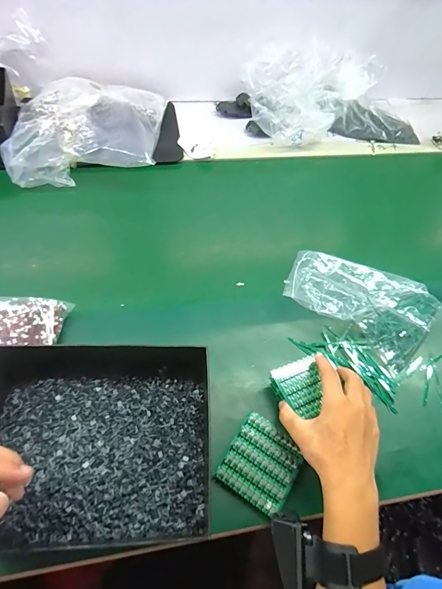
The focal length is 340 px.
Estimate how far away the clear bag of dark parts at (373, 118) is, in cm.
89.3
